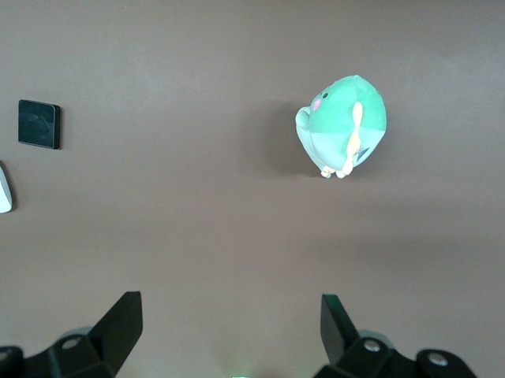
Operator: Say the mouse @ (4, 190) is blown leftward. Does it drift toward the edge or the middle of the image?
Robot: the edge
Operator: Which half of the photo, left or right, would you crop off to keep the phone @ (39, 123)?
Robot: right
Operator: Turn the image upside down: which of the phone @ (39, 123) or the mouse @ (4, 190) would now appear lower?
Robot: the phone
